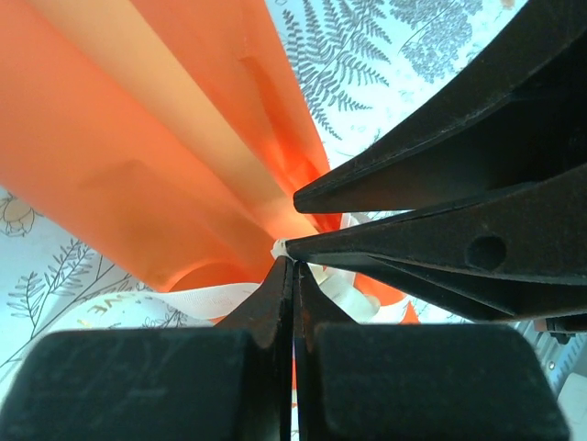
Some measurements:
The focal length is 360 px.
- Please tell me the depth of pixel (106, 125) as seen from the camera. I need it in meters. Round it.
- roughly 0.13 meters
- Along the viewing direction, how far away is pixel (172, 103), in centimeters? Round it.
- roughly 14 centimeters
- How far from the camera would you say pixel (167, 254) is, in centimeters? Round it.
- roughly 16 centimeters
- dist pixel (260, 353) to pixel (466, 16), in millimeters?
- roughly 422 millimeters
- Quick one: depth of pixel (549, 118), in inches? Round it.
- roughly 3 inches
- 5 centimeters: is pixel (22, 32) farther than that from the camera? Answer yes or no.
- yes
